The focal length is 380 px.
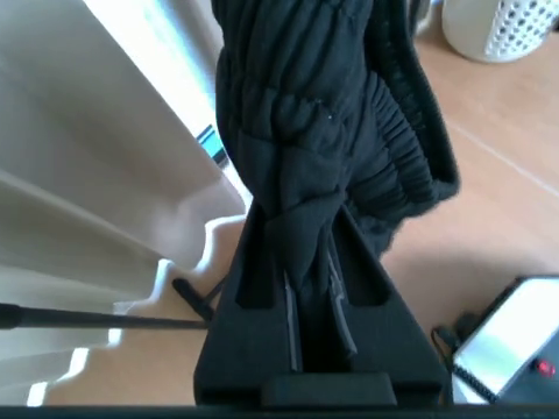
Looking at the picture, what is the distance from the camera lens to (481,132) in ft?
3.868

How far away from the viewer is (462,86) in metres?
1.238

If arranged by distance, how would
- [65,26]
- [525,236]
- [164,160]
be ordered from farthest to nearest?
[525,236] → [164,160] → [65,26]

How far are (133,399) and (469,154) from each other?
1.277m

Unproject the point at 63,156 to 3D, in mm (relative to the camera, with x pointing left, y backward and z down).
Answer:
(361, -620, -88)

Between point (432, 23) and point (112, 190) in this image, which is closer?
point (112, 190)

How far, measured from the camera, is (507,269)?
1.047m

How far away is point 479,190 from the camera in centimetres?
112.7

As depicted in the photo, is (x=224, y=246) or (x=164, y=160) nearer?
(x=164, y=160)

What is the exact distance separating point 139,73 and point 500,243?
1011mm

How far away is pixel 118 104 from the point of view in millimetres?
637

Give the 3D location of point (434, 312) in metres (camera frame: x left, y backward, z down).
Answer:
(-0.424, -1.046, 0.283)

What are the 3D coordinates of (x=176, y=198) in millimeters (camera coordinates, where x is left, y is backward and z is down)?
(267, -974, -28)

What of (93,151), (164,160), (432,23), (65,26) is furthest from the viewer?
(432,23)

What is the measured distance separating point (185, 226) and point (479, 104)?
0.983 m

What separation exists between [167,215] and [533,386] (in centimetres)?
88.0

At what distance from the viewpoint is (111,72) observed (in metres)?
0.583

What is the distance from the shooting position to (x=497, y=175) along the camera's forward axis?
3.706 ft

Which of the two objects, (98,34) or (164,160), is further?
(164,160)

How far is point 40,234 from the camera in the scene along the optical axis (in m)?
0.698

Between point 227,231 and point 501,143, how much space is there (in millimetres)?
887

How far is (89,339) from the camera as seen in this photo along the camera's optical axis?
3.663 feet

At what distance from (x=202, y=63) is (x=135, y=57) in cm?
11.9
